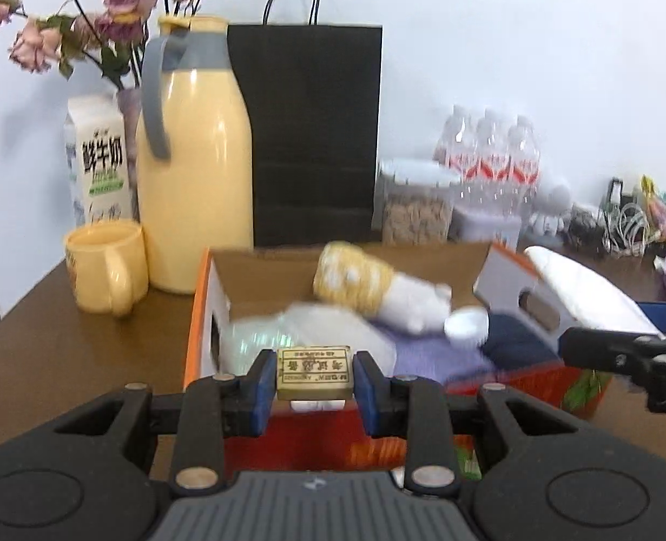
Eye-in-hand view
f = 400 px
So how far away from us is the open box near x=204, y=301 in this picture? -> Depth: 11.9 inches.
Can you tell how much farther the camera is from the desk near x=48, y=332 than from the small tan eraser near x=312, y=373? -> Roughly 8.1 inches.
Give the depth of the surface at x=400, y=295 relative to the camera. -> Estimated at 14.5 inches.
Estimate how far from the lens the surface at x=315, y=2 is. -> The camera is 20.5 inches from the surface at x=315, y=2.
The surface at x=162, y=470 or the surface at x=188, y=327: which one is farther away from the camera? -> The surface at x=188, y=327, by depth.
